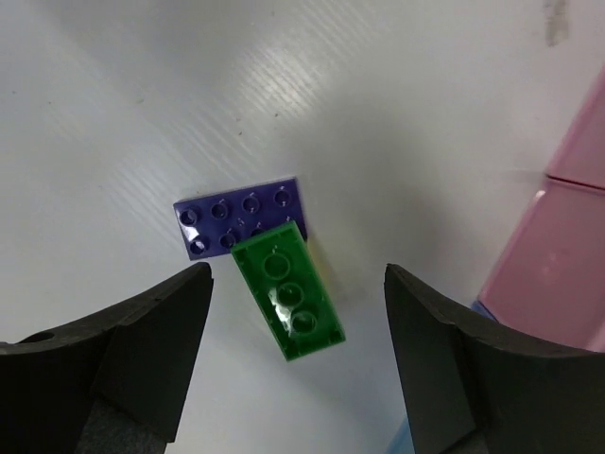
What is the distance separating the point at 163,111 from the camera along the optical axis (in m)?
0.184

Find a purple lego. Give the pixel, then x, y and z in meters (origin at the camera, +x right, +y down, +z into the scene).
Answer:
(241, 222), at (-0.035, -0.001, 0.189)

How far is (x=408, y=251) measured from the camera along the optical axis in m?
0.201

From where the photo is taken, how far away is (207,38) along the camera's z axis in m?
0.175

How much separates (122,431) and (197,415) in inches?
6.71

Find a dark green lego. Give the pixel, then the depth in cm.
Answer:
(288, 294), 17.8 cm

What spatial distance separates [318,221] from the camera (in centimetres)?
19.8

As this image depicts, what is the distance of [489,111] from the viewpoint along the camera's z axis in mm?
181

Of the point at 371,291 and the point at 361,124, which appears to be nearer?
the point at 361,124

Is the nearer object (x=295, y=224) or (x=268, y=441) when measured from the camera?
(x=295, y=224)

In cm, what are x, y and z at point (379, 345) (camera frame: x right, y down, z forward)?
(4.0, 7.1, 21.7)

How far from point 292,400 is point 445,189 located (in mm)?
155

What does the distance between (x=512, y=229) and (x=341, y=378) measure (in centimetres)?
13.0

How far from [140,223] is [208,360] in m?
0.090

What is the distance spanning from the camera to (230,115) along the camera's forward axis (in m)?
0.184

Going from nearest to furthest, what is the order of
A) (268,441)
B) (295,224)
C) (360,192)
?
1. (295,224)
2. (360,192)
3. (268,441)

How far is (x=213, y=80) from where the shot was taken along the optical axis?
0.180 m

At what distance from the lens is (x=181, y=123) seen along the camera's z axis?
186mm

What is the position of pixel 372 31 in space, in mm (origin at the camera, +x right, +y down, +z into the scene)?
(29, -90, 173)
